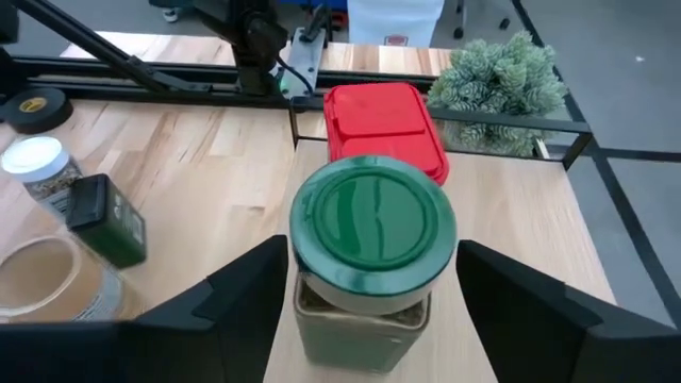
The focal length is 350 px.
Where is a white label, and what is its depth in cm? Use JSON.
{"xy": [100, 310], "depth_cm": 25.7}
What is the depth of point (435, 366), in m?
0.169
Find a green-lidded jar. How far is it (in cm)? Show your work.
Position in the image: (375, 225)
Edges: (292, 235), (454, 235)
Apparent span = 454 − 292 = 162 px
Actual span ≈ 4.3 cm
Distance = focal length × actual span ÷ apparent span = 350 × 4.3 ÷ 162 = 9.3 cm
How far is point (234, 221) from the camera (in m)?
0.388
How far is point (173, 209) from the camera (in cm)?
39.8
